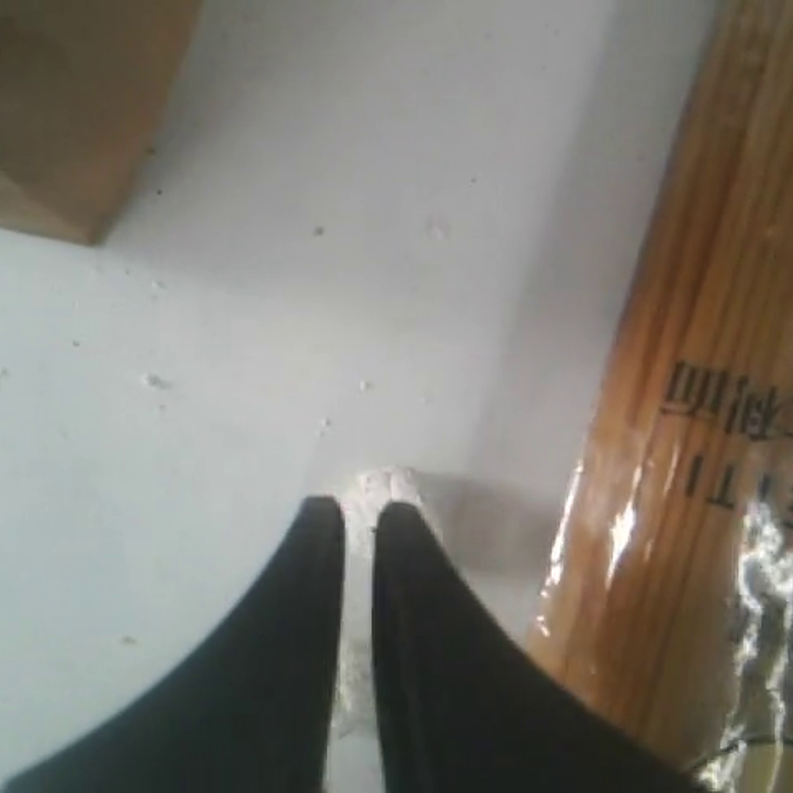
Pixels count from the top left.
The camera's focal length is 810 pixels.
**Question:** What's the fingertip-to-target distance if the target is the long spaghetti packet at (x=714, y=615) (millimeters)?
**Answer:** 60mm.

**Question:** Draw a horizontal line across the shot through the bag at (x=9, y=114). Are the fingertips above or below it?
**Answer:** Below.

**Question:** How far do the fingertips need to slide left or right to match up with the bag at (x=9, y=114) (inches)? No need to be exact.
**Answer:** Left 2in.

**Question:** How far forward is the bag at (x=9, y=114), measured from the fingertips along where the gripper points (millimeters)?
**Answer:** 25mm.

